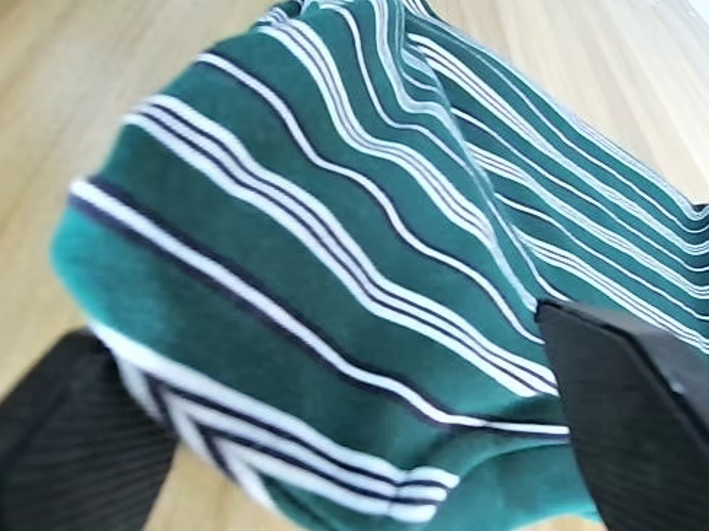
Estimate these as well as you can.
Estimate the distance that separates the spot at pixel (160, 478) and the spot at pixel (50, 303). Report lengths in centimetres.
approx. 4.2 cm
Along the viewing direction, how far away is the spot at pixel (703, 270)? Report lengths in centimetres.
approx. 25.6 cm
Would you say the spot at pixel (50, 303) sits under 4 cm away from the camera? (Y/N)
N
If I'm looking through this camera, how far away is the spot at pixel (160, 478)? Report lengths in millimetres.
approx. 77 mm
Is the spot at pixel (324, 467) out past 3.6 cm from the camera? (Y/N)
Y
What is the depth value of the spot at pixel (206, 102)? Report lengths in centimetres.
approx. 10.6 cm
